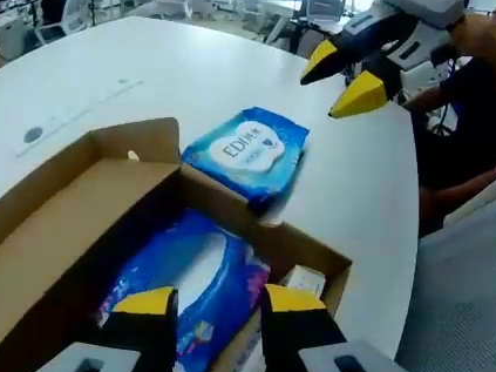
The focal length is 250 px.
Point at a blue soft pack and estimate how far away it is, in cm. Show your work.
Position in the image: (251, 154)
Edge pixels: (218, 127), (292, 176)
Span in pixels = sqrt((292 - 218)^2 + (176 - 127)^2) = 89 px
Real span ≈ 11.4 cm
Distance = focal length * real span / span in pixels = 250 * 11.4 / 89 = 32.0 cm
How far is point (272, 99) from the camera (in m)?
0.462
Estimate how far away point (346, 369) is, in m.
0.047
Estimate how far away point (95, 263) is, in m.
0.147
